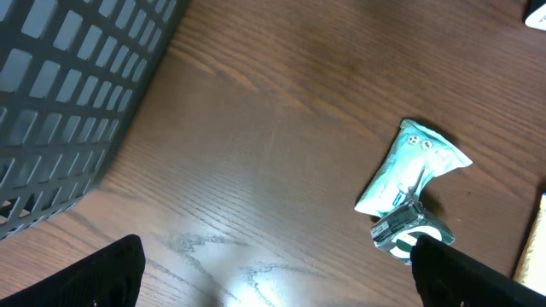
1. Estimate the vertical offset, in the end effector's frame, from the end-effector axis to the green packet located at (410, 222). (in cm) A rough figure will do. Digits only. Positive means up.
-12
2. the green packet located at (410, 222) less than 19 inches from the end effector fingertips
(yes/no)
yes
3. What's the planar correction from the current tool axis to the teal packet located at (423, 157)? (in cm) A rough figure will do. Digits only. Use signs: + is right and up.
[17, -7]
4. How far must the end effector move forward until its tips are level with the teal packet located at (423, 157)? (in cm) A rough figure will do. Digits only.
21
